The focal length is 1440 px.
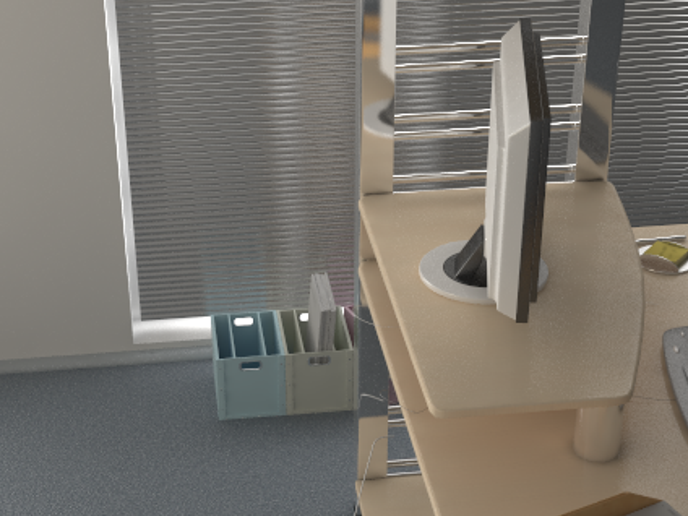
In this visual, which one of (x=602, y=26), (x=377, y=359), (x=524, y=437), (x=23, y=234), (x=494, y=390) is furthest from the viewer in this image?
(x=23, y=234)

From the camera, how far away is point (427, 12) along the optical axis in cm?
390

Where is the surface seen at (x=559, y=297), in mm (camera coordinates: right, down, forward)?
(398, 75, 2681)

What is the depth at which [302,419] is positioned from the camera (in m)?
3.90

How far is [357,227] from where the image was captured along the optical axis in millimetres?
3144

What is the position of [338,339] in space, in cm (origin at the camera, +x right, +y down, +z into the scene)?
(-2, 24, 411)

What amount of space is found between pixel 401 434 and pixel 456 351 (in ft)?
4.48

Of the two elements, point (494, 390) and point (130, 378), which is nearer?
point (494, 390)

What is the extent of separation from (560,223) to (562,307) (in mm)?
352

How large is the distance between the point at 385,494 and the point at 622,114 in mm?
1394

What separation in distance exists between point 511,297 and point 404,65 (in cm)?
70

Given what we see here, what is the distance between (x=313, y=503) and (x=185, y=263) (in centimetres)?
91

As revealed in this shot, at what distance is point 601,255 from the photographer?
2831 mm

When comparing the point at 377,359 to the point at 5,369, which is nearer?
the point at 377,359

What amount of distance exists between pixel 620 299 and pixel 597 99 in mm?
559

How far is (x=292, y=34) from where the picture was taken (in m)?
3.87

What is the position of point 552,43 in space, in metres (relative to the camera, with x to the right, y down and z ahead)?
(0.43, -0.44, 3.02)

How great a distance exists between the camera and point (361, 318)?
10.6 ft

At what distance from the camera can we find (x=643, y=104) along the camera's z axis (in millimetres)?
4112

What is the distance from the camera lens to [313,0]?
384 cm

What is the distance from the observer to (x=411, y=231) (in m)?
2.93

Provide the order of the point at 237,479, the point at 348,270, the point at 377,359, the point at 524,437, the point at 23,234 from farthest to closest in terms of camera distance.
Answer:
the point at 348,270 → the point at 23,234 → the point at 237,479 → the point at 377,359 → the point at 524,437

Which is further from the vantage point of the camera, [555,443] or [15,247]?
[15,247]
